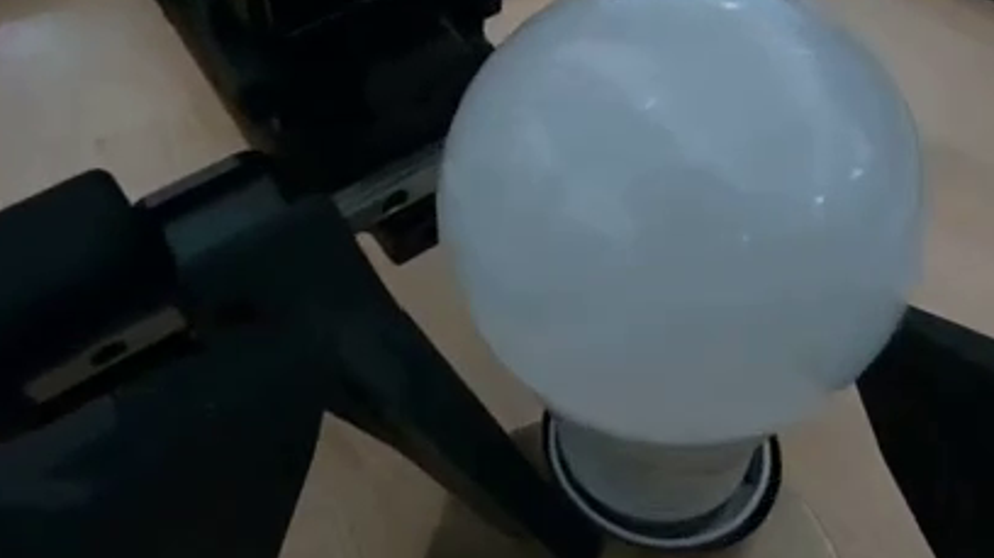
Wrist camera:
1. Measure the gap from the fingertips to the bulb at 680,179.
3.5 cm
